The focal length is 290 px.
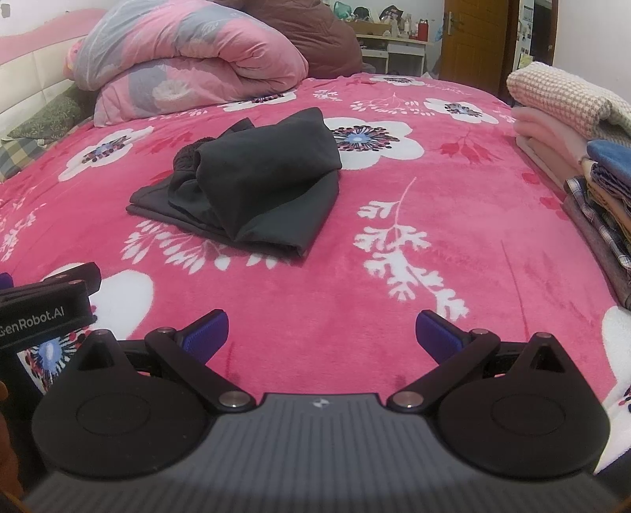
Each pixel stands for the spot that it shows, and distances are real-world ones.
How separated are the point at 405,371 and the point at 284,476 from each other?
0.163m

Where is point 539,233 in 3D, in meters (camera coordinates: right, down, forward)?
(0.278, -0.012, 0.298)

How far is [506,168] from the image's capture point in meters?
0.448

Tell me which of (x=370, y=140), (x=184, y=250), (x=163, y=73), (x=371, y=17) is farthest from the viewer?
(x=371, y=17)

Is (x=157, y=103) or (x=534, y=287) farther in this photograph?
(x=157, y=103)

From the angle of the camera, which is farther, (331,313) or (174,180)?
(174,180)

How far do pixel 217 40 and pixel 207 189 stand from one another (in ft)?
2.134

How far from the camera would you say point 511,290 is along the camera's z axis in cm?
22.6

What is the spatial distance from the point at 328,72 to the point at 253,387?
1155 millimetres

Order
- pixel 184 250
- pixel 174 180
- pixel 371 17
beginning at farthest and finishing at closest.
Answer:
pixel 371 17, pixel 174 180, pixel 184 250

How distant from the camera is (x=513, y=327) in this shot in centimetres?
19.6

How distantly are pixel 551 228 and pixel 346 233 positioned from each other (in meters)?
0.287

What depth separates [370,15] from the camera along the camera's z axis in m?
1.813

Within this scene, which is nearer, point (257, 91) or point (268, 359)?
point (268, 359)

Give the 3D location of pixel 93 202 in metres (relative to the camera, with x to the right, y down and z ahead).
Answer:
(-0.360, -0.062, 0.362)

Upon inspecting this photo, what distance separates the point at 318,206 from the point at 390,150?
23.0 cm

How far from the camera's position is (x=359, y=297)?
9.03 inches

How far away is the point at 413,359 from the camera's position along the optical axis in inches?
7.28

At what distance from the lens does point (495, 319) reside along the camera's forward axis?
8.00 inches

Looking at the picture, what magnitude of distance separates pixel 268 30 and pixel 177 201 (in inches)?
25.64

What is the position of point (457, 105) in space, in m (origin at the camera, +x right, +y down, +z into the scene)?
(0.417, -0.414, 0.755)

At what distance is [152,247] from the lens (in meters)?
0.279

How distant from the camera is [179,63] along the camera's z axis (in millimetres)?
664
